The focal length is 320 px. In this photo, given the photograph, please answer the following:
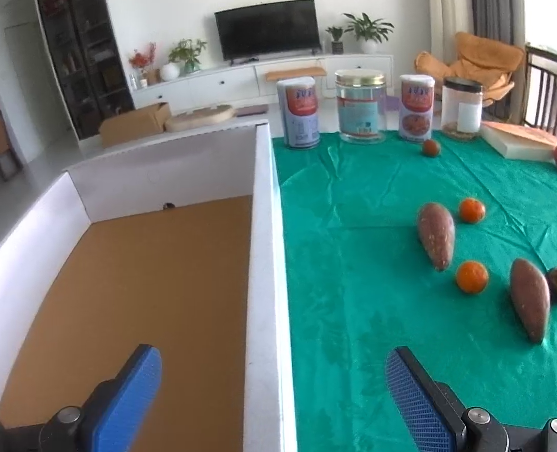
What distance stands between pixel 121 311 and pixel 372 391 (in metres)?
0.244

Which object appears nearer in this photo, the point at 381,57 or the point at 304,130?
the point at 304,130

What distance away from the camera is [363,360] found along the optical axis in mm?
221

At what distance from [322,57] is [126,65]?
1.802m

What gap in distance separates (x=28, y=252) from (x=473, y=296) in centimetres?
48.0

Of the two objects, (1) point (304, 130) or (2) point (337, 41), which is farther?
(2) point (337, 41)

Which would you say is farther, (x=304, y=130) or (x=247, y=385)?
(x=304, y=130)

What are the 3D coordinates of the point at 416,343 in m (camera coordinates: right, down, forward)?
(0.110, 0.091, 0.224)

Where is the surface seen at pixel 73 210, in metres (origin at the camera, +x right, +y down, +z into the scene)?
(-0.293, -0.030, 0.392)

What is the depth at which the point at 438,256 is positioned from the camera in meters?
0.271

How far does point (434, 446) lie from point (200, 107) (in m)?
3.019

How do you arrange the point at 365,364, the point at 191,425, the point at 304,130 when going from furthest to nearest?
the point at 304,130 > the point at 365,364 > the point at 191,425

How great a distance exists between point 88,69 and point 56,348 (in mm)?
3253

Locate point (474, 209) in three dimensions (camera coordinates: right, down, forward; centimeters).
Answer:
(22.8, -2.5, 32.2)

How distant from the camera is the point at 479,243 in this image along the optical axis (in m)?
0.305

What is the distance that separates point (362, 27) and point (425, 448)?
300.8 cm

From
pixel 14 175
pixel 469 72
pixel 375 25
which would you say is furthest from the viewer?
pixel 14 175

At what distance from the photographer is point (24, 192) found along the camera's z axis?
232.3 centimetres

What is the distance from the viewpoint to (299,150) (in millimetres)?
541

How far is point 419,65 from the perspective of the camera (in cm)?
180.5

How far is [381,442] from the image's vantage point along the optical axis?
166mm

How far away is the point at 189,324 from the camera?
26.4 cm

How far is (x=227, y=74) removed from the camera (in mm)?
2577
